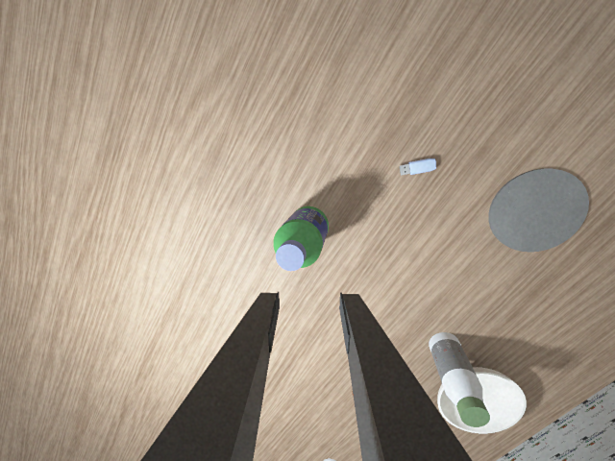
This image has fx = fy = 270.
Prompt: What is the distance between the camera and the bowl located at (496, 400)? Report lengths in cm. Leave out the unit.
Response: 41.5

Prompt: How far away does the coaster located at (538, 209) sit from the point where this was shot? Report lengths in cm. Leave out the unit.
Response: 32.7

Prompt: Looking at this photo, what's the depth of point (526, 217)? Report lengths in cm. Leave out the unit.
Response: 33.3

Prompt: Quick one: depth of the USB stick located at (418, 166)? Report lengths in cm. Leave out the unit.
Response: 33.1

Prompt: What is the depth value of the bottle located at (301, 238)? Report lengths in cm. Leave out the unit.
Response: 29.1

